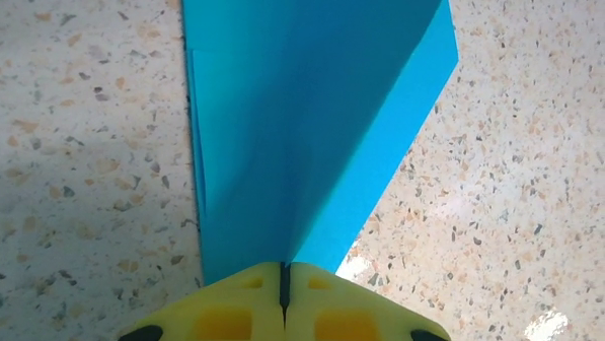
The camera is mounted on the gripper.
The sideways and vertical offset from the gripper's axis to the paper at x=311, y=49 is 0.3 in right and 1.7 in up.
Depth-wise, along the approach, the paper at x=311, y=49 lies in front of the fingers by 1.8 in.
